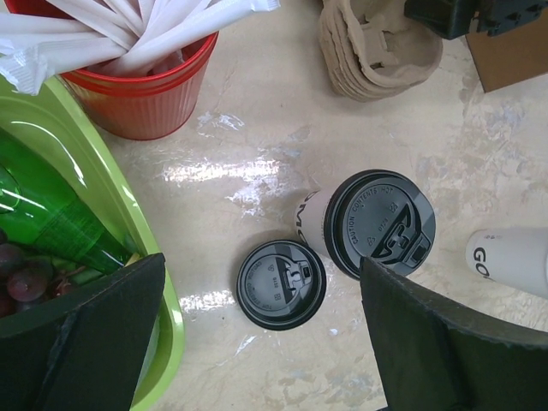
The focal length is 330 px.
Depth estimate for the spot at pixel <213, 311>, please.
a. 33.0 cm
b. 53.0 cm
a
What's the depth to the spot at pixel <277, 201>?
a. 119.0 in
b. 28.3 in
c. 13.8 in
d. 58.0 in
c
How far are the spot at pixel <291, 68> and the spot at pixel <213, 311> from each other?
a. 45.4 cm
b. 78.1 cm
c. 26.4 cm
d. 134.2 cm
c
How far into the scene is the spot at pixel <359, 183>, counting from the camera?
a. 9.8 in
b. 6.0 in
a
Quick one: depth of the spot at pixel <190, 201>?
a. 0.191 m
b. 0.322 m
b
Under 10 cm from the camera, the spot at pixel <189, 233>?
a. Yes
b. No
b
